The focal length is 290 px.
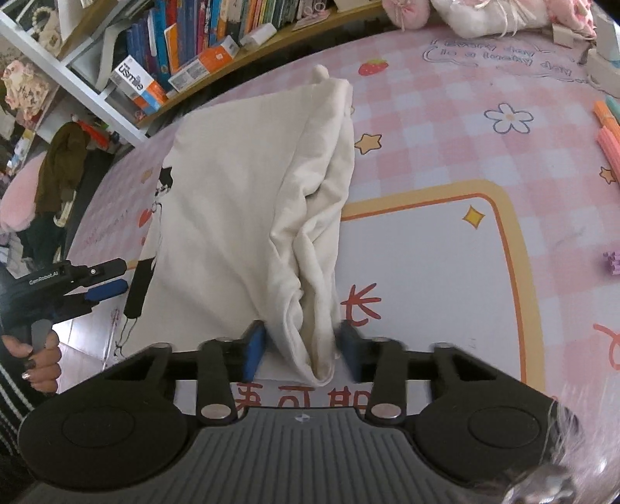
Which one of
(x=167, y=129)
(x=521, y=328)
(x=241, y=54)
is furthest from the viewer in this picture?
(x=167, y=129)

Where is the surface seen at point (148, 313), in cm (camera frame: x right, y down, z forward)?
(-12.8, 4.8, 22.1)

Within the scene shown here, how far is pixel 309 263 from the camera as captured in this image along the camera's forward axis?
0.146 m

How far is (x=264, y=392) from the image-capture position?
6.78 inches

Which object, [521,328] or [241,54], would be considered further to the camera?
[241,54]

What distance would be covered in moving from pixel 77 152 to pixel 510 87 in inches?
34.30

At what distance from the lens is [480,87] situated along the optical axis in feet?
0.636

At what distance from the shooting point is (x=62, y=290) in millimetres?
210

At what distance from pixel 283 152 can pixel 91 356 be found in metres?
0.361

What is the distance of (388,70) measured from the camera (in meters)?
0.263

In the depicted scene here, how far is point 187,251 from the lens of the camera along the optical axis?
0.671 feet

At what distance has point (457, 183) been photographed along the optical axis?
172 mm

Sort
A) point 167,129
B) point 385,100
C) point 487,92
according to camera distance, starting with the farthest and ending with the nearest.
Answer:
point 167,129 > point 385,100 > point 487,92

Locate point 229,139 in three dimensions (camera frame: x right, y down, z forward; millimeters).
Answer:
(-66, -111, 253)

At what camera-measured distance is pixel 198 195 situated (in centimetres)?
23.2

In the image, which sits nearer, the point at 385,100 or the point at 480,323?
the point at 480,323

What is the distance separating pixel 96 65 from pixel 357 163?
72.9cm

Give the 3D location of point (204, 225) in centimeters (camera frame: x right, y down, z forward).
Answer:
(-7.2, -2.4, 21.0)

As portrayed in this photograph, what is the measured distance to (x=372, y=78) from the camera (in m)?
0.268

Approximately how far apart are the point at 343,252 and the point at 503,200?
4.52 inches

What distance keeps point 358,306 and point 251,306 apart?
0.209ft

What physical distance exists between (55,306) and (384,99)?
399 mm

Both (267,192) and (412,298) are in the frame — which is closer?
(412,298)
